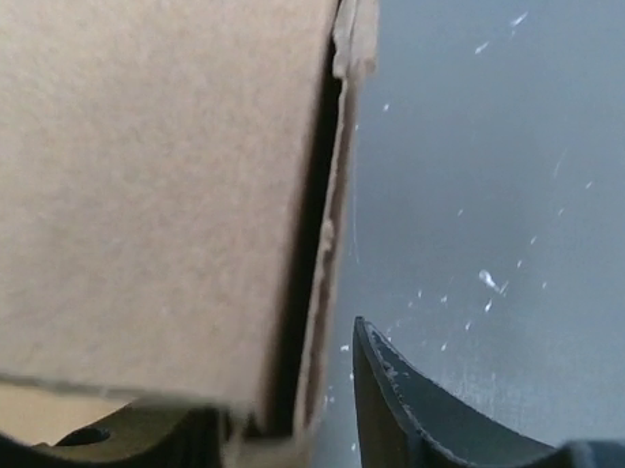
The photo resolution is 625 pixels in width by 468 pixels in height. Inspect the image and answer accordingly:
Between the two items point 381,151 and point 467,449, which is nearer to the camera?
point 467,449

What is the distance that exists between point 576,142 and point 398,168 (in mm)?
79

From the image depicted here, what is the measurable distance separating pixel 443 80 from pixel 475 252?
0.256 ft

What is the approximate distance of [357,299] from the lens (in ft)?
0.71

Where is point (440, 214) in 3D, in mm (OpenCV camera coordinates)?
(54, -8, 225)

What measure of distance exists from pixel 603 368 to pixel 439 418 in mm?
161

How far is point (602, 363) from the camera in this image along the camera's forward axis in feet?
0.69

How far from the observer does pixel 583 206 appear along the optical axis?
224 mm

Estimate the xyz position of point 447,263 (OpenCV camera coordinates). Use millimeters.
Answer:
(56, 12, 220)

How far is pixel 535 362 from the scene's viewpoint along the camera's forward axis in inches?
8.27

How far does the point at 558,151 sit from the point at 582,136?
0.01 meters

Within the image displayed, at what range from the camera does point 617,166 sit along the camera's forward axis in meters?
0.23

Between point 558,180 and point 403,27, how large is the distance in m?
0.10

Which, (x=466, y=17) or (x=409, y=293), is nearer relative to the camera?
(x=409, y=293)

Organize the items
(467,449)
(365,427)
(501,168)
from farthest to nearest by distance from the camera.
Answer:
(501,168), (365,427), (467,449)

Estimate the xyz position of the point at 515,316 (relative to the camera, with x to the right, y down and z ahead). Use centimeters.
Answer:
(8.3, 3.4, 21.4)

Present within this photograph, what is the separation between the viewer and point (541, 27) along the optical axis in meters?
0.24

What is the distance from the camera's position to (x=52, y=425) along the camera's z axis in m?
0.20

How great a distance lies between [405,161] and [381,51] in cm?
5.3

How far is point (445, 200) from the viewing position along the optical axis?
0.742 feet

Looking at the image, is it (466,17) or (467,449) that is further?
(466,17)

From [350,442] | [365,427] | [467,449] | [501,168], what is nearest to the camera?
[467,449]

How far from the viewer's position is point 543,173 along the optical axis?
8.98 inches
